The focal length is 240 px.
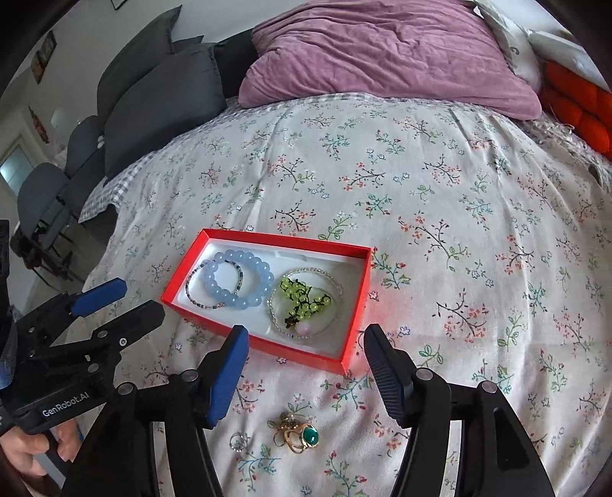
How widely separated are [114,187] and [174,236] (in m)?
0.57

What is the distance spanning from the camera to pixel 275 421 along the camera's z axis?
17.0cm

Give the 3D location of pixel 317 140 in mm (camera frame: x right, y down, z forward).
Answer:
(16, -196, 320)

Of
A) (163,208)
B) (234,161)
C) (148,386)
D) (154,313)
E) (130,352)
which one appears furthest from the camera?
(163,208)

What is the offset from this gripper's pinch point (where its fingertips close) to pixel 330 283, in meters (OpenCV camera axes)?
(0.018, -0.024, 0.062)

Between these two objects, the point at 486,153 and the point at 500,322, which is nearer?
the point at 500,322

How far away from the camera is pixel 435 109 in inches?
12.18

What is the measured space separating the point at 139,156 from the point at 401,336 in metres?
0.98

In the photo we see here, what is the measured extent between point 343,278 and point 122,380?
0.30m

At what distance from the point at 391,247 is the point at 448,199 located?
0.338ft

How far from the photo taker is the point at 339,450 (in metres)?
0.14

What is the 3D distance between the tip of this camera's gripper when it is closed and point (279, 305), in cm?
6.7

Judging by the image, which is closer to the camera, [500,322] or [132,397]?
[132,397]

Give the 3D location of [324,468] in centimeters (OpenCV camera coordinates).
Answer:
(1.4, 16.1, 13.9)

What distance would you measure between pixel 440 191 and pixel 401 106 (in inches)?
8.33

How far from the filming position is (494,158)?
230 mm

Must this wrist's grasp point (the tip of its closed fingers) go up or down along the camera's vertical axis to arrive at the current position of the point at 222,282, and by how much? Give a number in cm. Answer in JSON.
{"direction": "up", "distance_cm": 2.4}

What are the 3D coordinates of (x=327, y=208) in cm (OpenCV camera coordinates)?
(2.5, -7.2, 27.5)

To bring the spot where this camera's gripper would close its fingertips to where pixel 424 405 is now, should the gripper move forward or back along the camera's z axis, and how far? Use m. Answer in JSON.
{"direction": "back", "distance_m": 0.072}

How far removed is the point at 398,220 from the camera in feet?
0.80

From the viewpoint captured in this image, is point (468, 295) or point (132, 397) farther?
point (468, 295)

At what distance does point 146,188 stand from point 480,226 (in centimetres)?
68.0

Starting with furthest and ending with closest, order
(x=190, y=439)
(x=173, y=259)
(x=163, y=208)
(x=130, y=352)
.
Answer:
(x=163, y=208), (x=173, y=259), (x=130, y=352), (x=190, y=439)

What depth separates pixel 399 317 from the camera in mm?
194

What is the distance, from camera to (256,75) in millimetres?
445

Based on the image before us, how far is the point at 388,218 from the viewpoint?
247 millimetres

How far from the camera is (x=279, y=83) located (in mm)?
442
